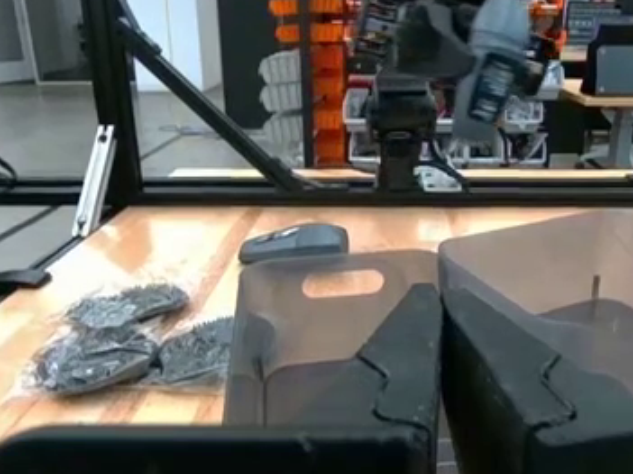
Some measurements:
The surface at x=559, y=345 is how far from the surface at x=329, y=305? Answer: Roughly 161 mm.
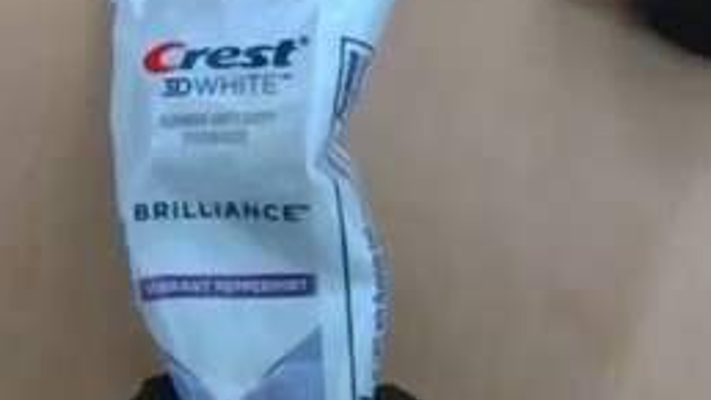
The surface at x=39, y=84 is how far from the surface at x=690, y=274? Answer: Roughly 85 mm.
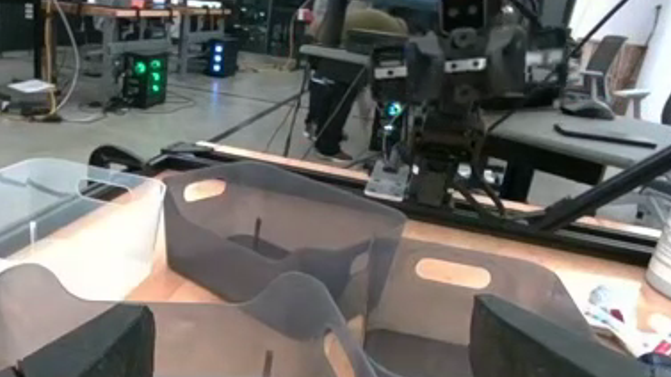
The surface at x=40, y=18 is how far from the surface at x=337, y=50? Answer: Roughly 3466 mm.
